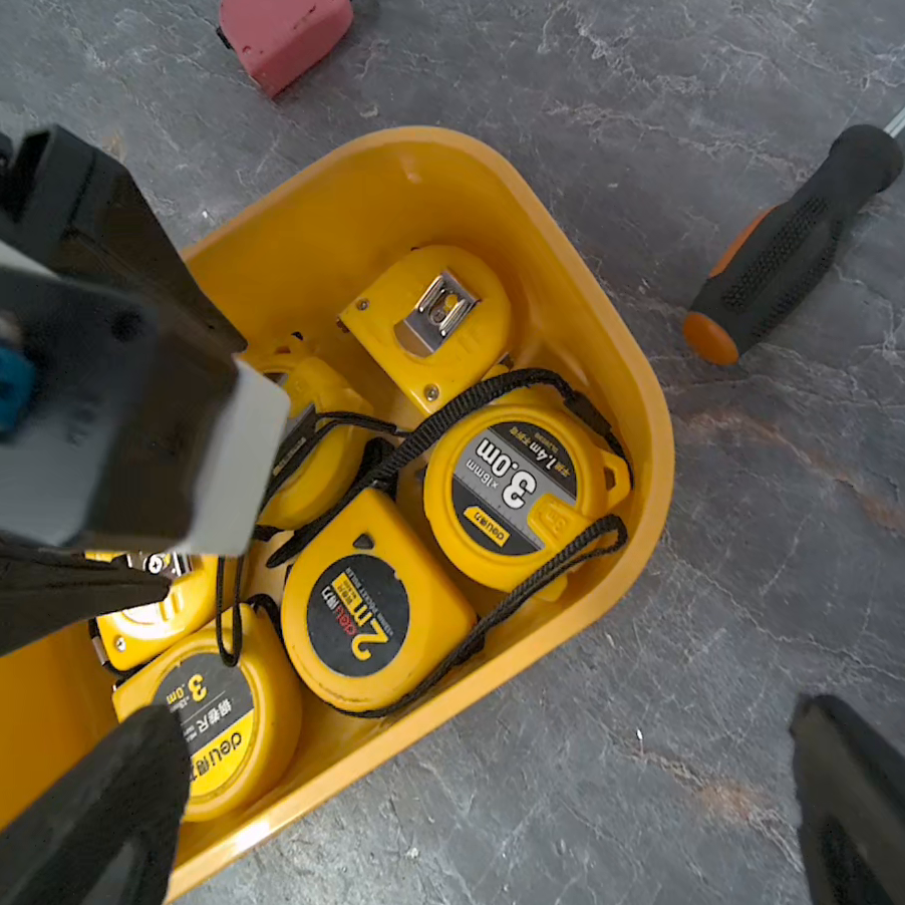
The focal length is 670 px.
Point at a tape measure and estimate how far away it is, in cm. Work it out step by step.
Position in the image: (378, 612)
Endpoints: (294, 663), (432, 554)
Span in pixels = √((432 − 294)² + (663 − 554)²) = 176 px
True span ≈ 5.6 cm
Distance from the camera = focal length × true span / span in pixels = 670 × 5.6 / 176 = 21.3 cm
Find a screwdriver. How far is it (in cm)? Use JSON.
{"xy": [780, 257], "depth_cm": 22.5}
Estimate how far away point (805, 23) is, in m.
0.283
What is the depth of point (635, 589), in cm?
23.4
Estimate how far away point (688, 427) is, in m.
0.246
